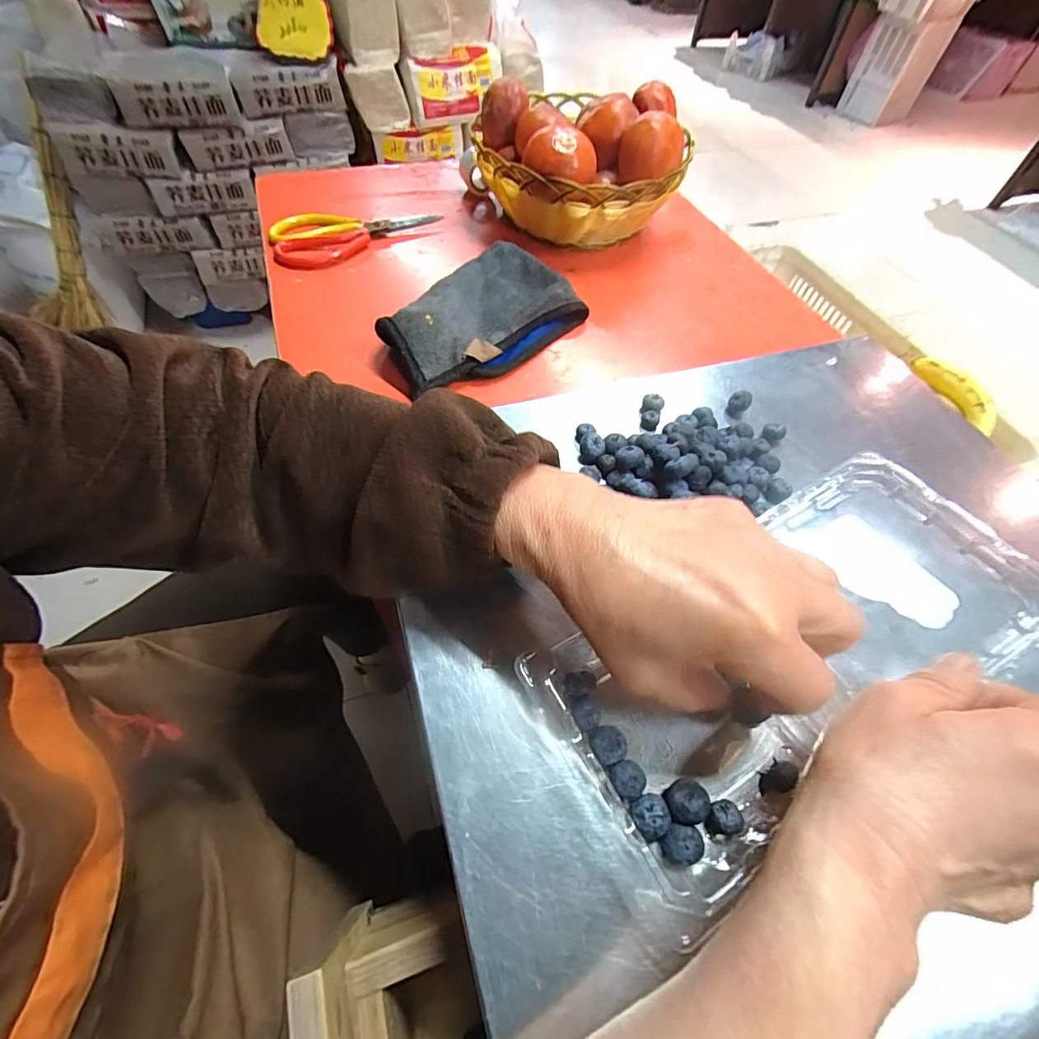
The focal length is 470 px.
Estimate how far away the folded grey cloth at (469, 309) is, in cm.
48.1
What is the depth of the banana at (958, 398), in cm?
76.1
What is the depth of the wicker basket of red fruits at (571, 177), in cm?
57.1
